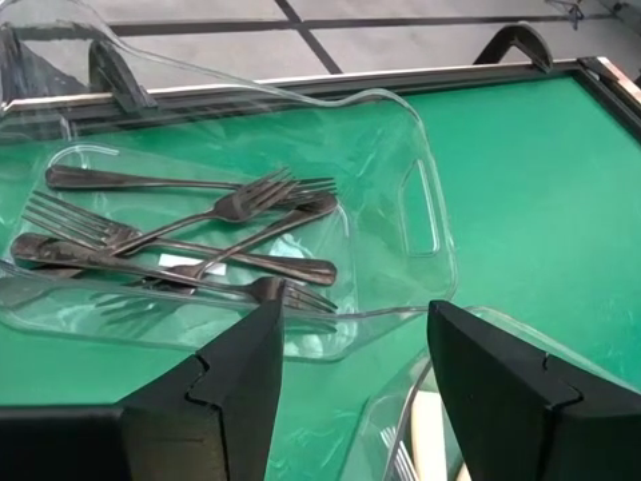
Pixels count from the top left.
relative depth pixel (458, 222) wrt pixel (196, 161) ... 67 millimeters
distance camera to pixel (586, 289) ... 427 millimeters
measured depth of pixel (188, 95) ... 355 millimeters
